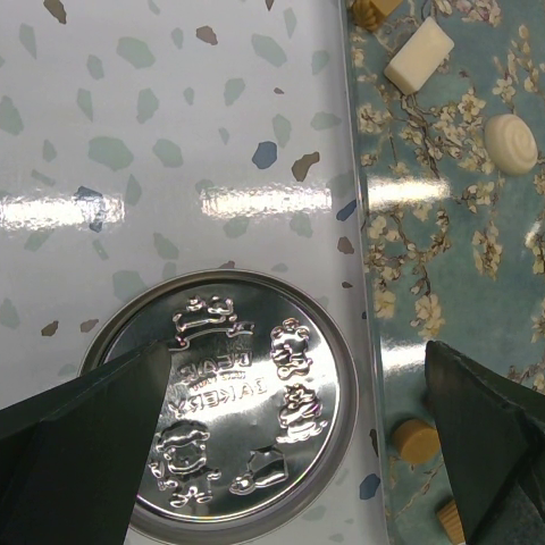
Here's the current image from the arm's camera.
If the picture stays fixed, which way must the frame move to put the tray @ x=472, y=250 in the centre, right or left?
right
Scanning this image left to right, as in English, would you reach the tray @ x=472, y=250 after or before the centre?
after
